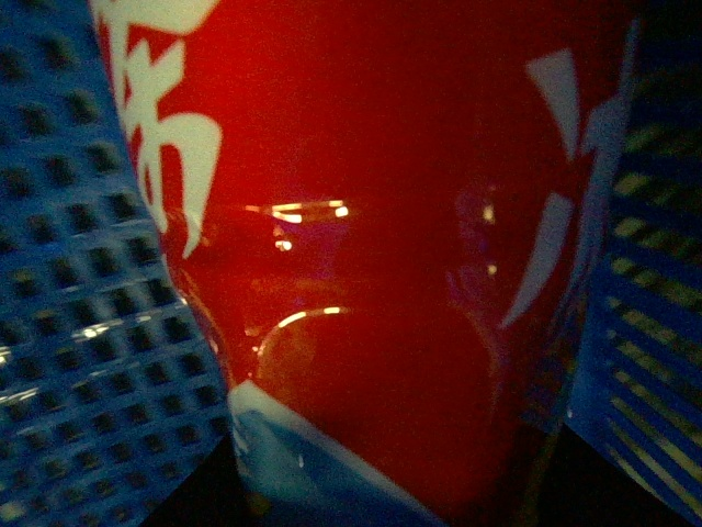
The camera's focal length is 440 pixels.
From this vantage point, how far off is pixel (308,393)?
The distance between the lens and pixel (308,393) is 64 millimeters.
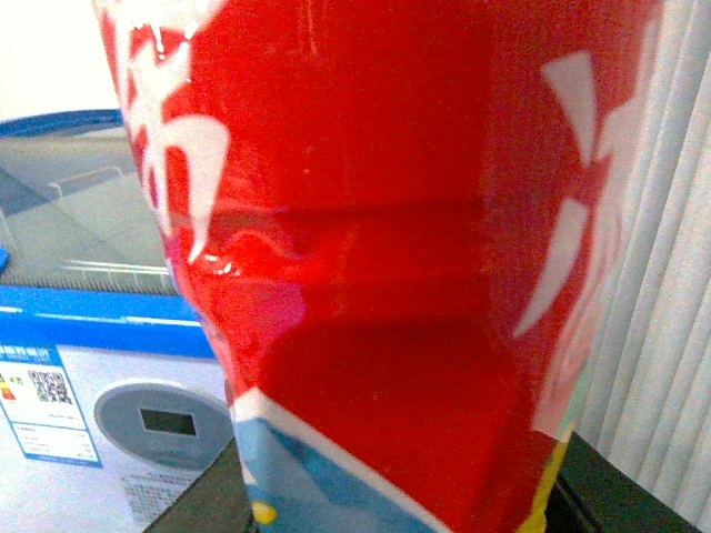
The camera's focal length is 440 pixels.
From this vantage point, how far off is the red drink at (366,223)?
The distance between the lens and the red drink at (366,223) is 58 millimeters.
